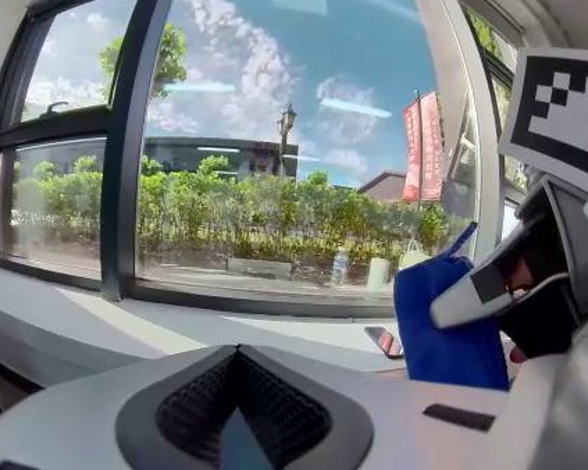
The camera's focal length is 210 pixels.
1. Compute the depth of pixel 225,138 in camera coordinates. Write numbers in words.
Seven hundred eight millimetres.
2. Which of pixel 307,116 or pixel 136,242 is the shorter distance from the camera?
Pixel 136,242.
3. What's the depth to pixel 430,228? Write numbers in words.
Nine hundred seventy-eight millimetres.
4. Find out if pixel 346,160 is farther than 360 millimetres from the camera
Yes.
5. What distance separates pixel 224,150 from the camera? Write numbers in words.
Seven hundred twelve millimetres.
6. Q: distance between pixel 346,160 and pixel 307,116? Write numbers in words.
Two hundred twenty-eight millimetres.
7. What's the depth of pixel 246,328 in this frame? Write numbers in words.
Five hundred ninety-four millimetres.
8. Based on this photo, what's the distance between pixel 136,242 and pixel 430,228? Write numbers in words.
One thousand two hundred eighty-three millimetres.
